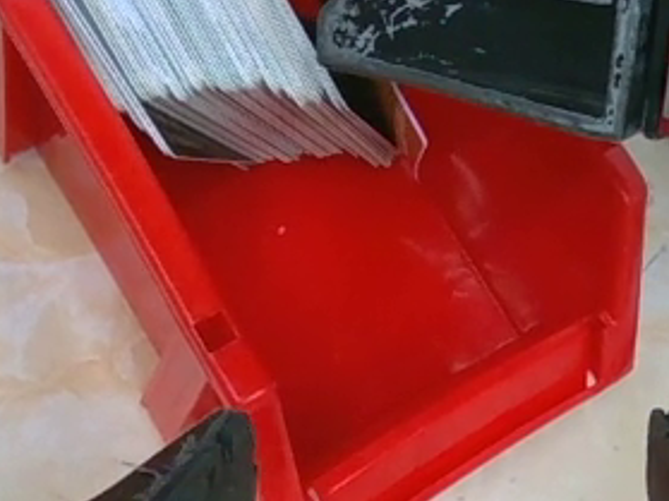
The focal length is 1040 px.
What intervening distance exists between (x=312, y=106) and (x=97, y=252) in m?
0.08

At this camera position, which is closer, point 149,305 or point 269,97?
point 269,97

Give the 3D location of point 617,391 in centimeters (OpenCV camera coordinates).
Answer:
(9.0, 4.5, 32.1)

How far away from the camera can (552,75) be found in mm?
190

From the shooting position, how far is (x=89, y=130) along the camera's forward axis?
0.22 metres

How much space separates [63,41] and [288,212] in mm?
99

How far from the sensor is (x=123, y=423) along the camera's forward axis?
0.28m

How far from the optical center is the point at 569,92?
187 mm

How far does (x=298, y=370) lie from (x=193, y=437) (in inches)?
6.41

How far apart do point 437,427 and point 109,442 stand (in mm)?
87

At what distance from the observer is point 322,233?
0.31m

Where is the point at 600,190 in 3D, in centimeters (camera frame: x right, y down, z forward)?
(7.0, -1.6, 26.5)

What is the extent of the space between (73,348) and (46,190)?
0.05 meters

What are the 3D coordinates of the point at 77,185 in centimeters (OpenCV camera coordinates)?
(-6.7, -1.7, 28.4)

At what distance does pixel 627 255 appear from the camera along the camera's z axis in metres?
0.27

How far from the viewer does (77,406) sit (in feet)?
0.91

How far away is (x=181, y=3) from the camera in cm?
24.5

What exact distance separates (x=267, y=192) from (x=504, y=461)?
106 millimetres

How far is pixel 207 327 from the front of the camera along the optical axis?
0.696 feet
